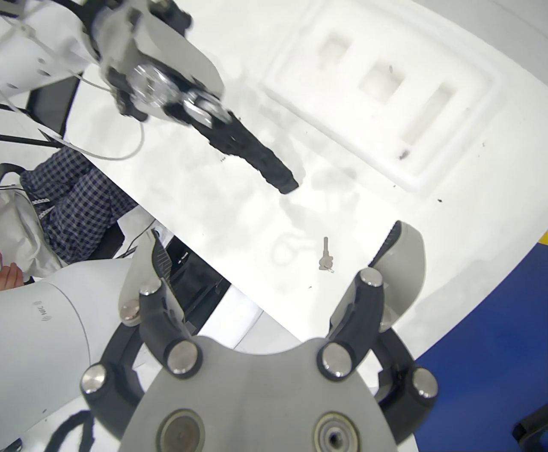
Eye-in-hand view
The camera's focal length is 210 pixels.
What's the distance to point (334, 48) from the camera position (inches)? Close to 11.9 in.
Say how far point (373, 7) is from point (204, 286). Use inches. roughly 36.7 in
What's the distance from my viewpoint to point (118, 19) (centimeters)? About 14.0 cm.
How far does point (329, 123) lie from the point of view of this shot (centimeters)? 31.9 cm from the camera.
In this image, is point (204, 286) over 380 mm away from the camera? Yes.
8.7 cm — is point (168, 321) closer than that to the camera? Yes.
